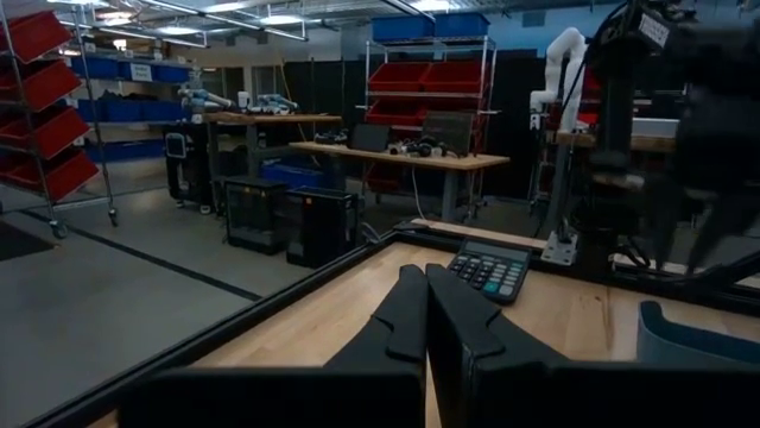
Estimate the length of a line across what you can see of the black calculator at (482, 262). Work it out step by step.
Physical span: about 11.7 cm
Edges: (458, 252), (523, 280)
Span in pixels = sqrt((523 - 458)^2 + (280 - 252)^2) = 71 px
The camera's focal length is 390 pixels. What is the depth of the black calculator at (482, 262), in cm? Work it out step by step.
Distance from the camera = focal length * physical span / span in pixels = 390 * 11.7 / 71 = 64.3 cm
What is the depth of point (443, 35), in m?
3.523
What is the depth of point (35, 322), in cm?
196.0
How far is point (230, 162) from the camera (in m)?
3.955
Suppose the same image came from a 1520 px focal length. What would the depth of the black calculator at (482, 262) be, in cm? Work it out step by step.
Distance from the camera = focal length * physical span / span in pixels = 1520 * 11.7 / 71 = 250.5 cm
